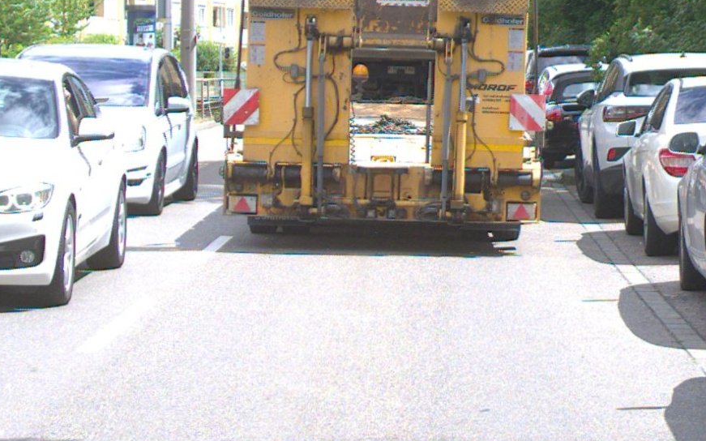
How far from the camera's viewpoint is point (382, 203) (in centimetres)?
2177

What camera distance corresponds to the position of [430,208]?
71.3 feet

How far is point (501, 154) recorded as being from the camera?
852 inches

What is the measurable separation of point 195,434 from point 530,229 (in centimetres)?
1050

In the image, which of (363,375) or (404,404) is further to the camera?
(363,375)

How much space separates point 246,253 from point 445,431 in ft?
33.4

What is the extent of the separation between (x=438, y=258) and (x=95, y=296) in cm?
536

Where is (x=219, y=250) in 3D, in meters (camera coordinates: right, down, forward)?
(-1.06, 0.24, 22.10)

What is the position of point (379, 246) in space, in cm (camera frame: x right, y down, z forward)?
(22, 21, 2332)

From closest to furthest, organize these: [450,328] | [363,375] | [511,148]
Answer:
[363,375] < [450,328] < [511,148]

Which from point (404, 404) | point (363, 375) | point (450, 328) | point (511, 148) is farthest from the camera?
point (511, 148)

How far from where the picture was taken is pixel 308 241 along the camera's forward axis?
23.5 metres

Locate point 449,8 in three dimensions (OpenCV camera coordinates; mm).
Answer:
(1137, -2480, 32634)

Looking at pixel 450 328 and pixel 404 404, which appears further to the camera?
pixel 450 328

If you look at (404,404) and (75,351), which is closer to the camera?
(404,404)

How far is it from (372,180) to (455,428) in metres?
9.70

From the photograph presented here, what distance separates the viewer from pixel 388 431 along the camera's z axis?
1185 centimetres

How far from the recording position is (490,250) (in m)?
23.2

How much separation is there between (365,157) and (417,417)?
9320 mm

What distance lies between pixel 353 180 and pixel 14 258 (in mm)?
5630

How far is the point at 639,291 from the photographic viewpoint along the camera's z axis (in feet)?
63.3

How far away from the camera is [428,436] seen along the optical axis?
11709mm

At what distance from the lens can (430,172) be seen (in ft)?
71.5
